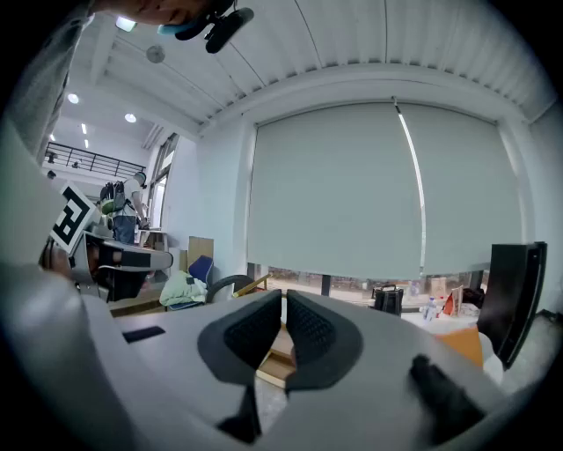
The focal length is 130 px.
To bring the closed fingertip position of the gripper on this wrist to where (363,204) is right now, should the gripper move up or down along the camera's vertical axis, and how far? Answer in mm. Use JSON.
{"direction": "up", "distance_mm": 233}

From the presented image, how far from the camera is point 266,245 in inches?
55.75

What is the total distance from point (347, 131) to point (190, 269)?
2.333m

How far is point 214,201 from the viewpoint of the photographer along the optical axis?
1569 mm

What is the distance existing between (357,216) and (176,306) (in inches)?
69.45

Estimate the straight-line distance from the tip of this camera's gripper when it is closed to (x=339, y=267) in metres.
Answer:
1.147

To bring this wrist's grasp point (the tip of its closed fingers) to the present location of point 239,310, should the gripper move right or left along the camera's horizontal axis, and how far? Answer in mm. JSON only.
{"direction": "left", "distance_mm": 20}

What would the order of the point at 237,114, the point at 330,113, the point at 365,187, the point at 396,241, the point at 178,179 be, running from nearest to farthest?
the point at 396,241, the point at 365,187, the point at 330,113, the point at 237,114, the point at 178,179

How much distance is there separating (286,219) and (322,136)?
38.39 inches

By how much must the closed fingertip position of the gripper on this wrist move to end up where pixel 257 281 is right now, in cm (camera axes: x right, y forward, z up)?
(-16.6, 71.2, -31.1)

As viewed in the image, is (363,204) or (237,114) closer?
(363,204)

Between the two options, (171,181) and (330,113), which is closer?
(330,113)

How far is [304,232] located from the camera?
124.9 centimetres

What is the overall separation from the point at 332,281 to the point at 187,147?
348.8cm

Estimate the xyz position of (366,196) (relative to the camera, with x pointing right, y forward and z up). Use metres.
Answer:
(0.721, 1.040, 0.251)

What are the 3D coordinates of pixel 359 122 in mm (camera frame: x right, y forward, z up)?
(793, 1079, 1079)

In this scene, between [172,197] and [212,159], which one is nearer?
[212,159]

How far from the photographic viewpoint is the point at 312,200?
124.1 centimetres

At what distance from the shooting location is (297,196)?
1.307m

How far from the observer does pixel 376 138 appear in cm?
100.8

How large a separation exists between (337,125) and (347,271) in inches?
58.51

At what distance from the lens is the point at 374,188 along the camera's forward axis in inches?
39.91

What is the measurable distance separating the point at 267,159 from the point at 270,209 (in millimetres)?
625

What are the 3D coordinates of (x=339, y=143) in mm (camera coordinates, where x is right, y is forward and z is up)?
(559, 1164, 835)

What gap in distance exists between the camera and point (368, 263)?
0.993m

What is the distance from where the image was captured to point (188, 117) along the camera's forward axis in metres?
1.741

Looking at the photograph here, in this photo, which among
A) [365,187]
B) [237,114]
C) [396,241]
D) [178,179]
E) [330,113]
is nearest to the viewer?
[396,241]
